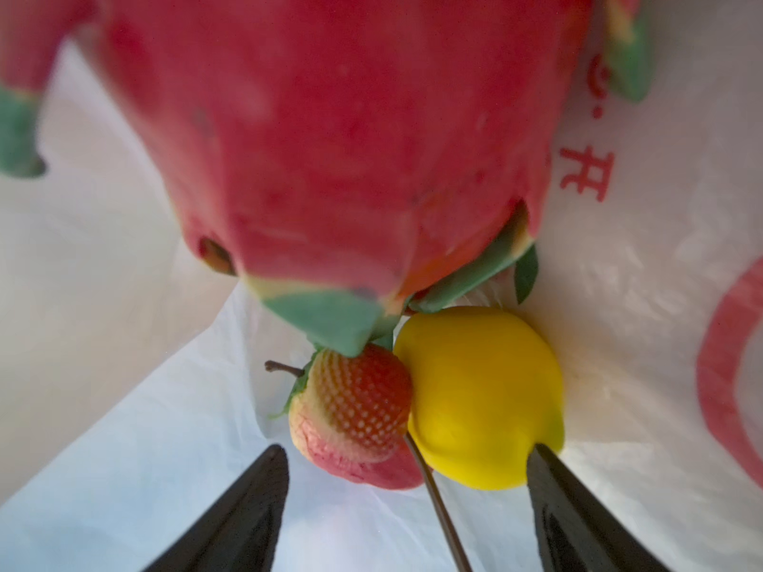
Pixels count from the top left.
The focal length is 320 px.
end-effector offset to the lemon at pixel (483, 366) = 0.025 m right / 0.022 m up / 0.015 m forward
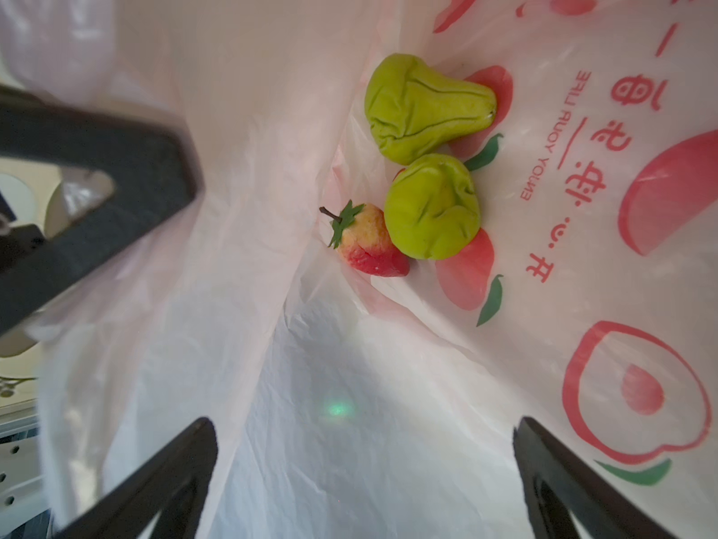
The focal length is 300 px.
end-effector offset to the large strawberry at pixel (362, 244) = 0.001 m right / 0.000 m up / 0.148 m forward
